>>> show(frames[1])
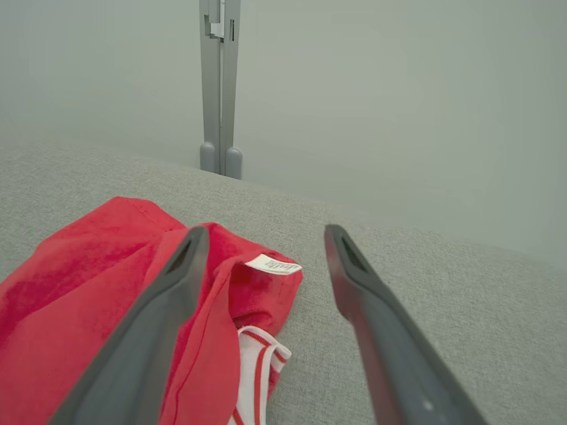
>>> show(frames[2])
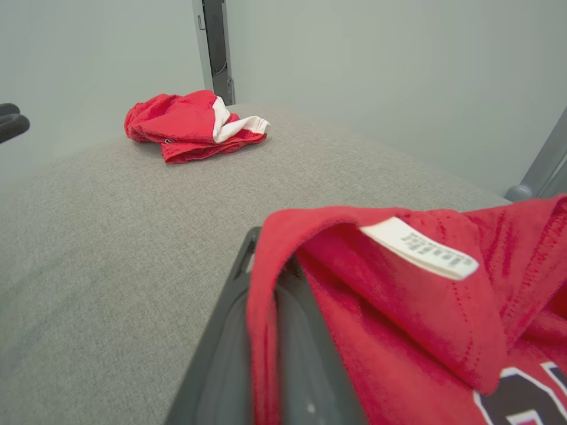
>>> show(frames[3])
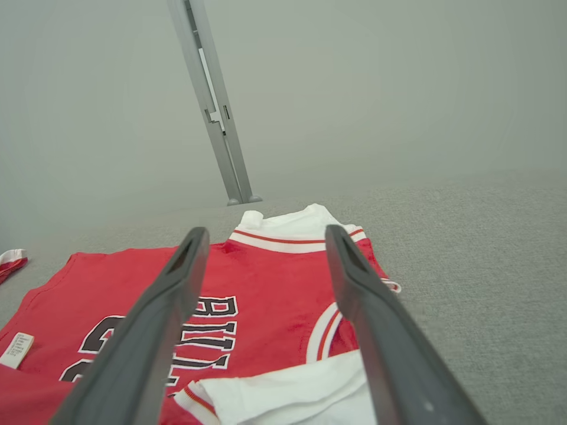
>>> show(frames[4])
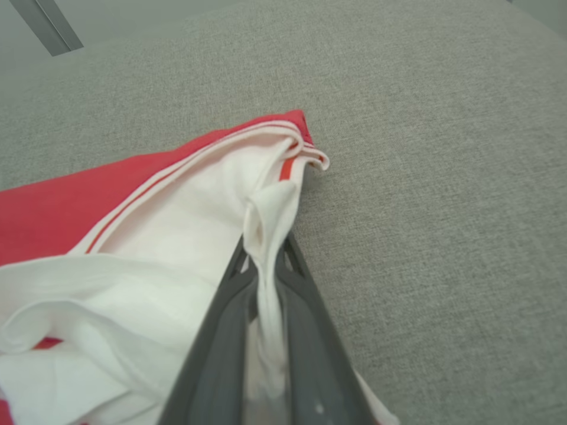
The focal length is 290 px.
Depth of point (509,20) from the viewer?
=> 23.2 centimeters.
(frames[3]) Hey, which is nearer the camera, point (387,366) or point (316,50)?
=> Point (387,366).
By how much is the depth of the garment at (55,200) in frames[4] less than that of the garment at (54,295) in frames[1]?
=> 2.7 centimeters.
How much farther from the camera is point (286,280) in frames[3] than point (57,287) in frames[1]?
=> 10.7 centimeters.
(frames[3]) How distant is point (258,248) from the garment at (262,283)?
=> 4.8 centimeters.
